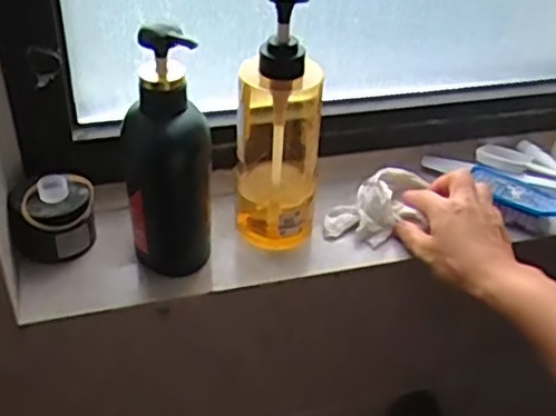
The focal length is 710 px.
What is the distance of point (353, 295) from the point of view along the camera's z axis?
63.9 cm

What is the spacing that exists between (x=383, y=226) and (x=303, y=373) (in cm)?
17.3

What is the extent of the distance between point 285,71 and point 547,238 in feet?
0.997

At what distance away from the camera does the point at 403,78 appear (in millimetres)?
715

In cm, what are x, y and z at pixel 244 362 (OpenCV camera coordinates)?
(-3.1, 14.2, 64.9)

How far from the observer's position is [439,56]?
2.257ft

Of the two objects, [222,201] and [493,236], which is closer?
[493,236]

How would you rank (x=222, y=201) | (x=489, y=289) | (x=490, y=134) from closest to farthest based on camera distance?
(x=489, y=289) < (x=222, y=201) < (x=490, y=134)

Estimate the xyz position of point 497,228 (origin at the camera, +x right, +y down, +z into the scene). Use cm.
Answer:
(18.1, 1.7, 58.1)

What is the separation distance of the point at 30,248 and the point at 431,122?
39.7 cm

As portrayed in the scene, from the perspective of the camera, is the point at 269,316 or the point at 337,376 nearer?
the point at 269,316

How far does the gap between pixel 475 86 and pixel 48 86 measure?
411 millimetres

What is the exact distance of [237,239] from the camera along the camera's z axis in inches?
24.50

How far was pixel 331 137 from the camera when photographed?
681 millimetres

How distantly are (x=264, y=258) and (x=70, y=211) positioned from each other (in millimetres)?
166

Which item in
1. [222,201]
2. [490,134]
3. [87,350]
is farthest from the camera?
[490,134]

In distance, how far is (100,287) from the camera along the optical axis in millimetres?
586

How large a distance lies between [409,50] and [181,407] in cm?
40.6

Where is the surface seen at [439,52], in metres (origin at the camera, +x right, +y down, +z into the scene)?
(0.155, -0.149, 0.682)

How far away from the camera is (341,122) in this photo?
2.220 feet

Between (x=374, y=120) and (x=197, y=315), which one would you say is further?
(x=374, y=120)

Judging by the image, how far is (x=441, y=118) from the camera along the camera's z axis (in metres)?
0.711

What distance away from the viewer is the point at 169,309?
1.862 feet
